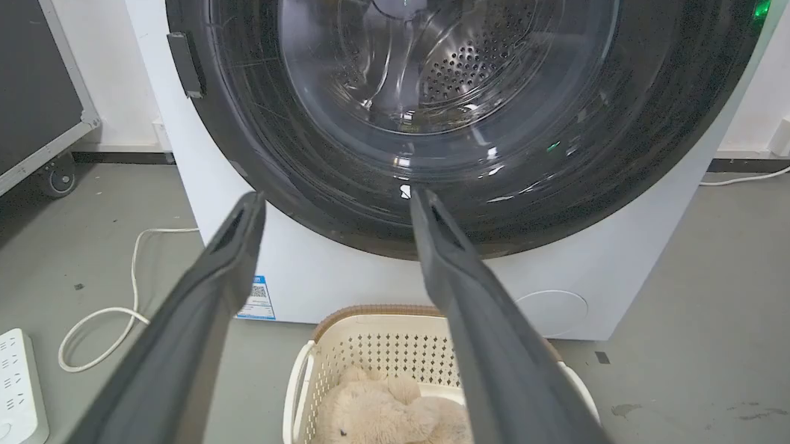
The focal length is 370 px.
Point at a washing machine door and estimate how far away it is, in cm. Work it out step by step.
Pixel: (680, 107)
Opposite edges: (184, 89), (732, 89)
Apparent size = 732 − 184 = 548 px
Physical size ≈ 48.1 cm
Depth = focal length × physical size ÷ apparent size = 370 × 48.1 ÷ 548 = 32.5 cm
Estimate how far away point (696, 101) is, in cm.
29.6
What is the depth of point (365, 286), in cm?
53.7
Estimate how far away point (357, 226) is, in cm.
41.9
